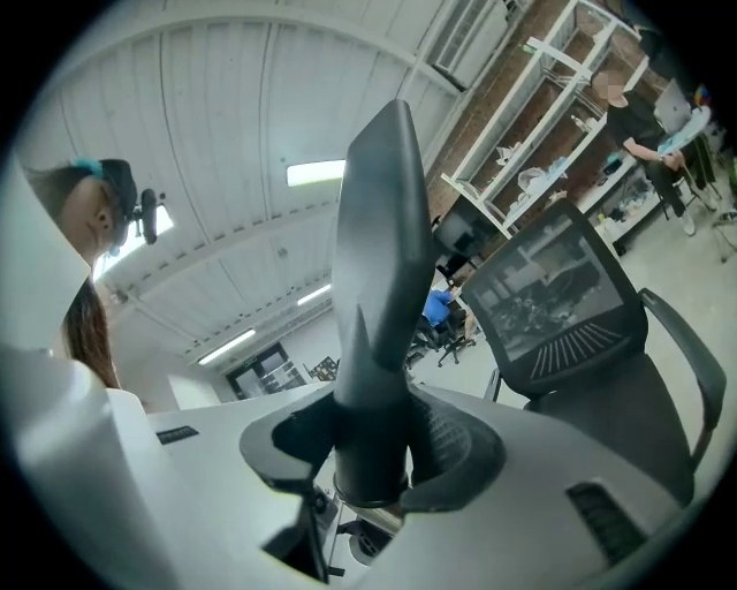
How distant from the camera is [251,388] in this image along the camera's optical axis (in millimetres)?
4319

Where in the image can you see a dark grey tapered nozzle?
(379, 288)

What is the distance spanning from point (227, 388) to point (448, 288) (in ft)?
21.51

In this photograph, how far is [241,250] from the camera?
206.3cm

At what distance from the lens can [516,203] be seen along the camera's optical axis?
1581 mm

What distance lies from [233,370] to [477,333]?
648.3cm

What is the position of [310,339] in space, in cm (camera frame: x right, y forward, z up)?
(-202.4, 541.2, -130.3)

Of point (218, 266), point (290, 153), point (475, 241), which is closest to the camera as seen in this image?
point (290, 153)

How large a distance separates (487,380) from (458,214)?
2250mm

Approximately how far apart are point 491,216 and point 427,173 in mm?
1686

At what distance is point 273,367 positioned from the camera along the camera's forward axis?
4798 millimetres

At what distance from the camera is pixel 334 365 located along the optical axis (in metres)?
1.77

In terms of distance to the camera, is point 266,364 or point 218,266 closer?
point 218,266

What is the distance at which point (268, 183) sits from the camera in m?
1.60

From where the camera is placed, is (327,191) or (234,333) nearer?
(327,191)

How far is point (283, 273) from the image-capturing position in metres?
3.20

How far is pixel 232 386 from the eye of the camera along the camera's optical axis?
4.13 m

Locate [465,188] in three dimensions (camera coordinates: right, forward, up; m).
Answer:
(1.309, 2.048, 1.562)
